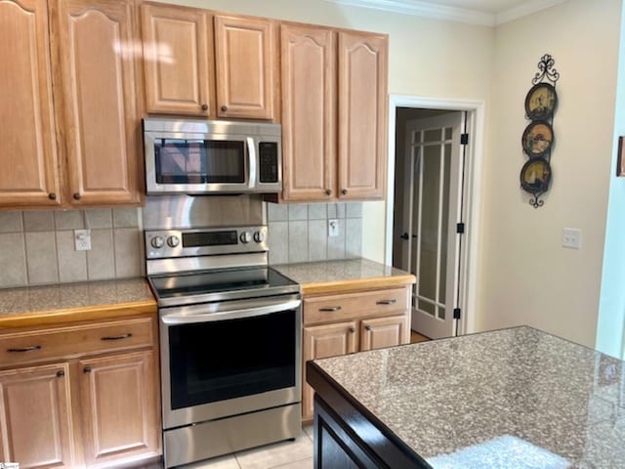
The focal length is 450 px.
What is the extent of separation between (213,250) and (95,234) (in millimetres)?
671

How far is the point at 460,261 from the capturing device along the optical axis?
3.79 metres

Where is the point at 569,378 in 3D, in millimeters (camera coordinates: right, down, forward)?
(731, 409, 1277)

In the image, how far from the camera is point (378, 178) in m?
2.89

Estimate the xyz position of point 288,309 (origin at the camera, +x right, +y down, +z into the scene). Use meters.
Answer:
(-0.13, 0.40, 2.41)

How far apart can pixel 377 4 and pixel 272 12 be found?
764mm

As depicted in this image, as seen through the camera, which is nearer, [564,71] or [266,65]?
[266,65]

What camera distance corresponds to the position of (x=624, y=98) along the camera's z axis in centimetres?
274

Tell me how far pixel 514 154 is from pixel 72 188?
9.78 feet

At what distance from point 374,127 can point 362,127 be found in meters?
0.08

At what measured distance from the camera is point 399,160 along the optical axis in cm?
456

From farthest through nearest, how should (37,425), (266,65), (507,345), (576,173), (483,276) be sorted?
1. (483,276)
2. (576,173)
3. (266,65)
4. (37,425)
5. (507,345)

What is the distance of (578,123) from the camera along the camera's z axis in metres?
2.93

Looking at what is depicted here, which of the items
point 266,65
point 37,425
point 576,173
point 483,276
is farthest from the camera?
point 483,276

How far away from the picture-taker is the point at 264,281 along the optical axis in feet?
8.30

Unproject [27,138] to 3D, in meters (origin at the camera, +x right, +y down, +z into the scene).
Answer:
(-1.34, -0.45, 2.12)

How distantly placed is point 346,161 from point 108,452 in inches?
79.1

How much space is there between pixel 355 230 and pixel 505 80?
1651 millimetres

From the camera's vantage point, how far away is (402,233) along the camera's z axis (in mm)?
4496

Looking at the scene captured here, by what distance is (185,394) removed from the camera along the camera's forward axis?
7.35 feet

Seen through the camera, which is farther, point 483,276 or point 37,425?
point 483,276

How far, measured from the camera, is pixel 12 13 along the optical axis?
79.8 inches

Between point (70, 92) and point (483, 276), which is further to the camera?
point (483, 276)
